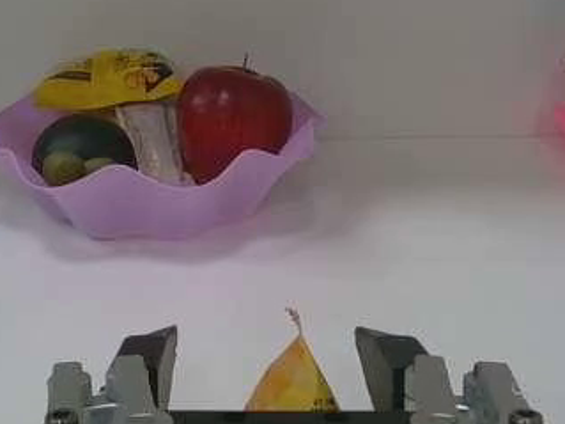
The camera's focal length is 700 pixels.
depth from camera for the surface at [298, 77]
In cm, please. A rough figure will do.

56 cm or so.

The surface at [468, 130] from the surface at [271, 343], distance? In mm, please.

Somewhere around 331 mm.

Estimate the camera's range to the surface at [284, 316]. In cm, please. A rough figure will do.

Looks like 35 cm.

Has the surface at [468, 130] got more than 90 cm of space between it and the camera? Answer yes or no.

no

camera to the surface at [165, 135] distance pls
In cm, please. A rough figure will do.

Somewhere near 45 cm.

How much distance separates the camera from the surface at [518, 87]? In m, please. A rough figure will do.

Approximately 0.58 m.

